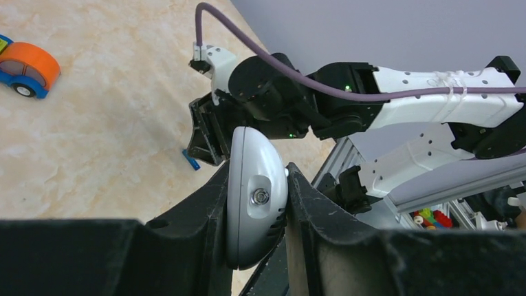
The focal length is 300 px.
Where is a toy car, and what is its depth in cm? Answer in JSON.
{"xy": [10, 62], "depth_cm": 36.4}
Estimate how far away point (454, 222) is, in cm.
116.1
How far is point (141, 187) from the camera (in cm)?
44.7
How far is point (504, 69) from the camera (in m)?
0.377
